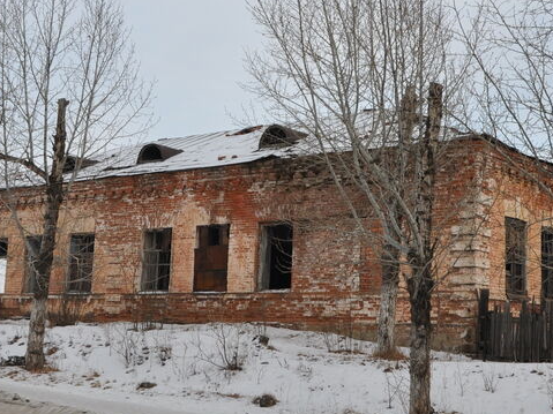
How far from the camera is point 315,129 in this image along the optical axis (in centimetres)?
1396

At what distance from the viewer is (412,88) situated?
13.6 m

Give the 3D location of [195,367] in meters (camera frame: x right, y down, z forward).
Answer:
(-1.48, 2.95, 16.99)

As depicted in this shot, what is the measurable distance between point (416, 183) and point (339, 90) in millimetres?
1810

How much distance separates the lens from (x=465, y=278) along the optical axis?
19406 mm

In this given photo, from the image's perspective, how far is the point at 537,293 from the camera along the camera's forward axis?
2285 cm

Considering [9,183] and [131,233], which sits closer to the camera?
[9,183]

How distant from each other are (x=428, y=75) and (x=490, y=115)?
1.97m

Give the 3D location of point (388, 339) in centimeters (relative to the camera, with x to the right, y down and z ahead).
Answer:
(219, 258, 1766)

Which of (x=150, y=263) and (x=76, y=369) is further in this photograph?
(x=150, y=263)

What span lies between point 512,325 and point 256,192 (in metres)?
7.77

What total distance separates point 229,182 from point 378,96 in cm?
1009

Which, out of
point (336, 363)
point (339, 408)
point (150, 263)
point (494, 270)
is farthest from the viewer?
point (150, 263)

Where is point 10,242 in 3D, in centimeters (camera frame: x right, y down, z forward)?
(-796, 105, 2774)

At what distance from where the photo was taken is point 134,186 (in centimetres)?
2507

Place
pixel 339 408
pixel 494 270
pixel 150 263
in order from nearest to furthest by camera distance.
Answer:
pixel 339 408 < pixel 494 270 < pixel 150 263

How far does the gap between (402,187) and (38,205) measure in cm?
1632

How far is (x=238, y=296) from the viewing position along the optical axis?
22.7 m

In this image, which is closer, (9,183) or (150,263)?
(9,183)

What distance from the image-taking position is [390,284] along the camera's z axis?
58.8 feet

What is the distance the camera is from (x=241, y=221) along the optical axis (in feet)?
74.9

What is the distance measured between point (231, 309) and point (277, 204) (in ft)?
9.50

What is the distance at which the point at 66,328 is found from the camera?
21.7m
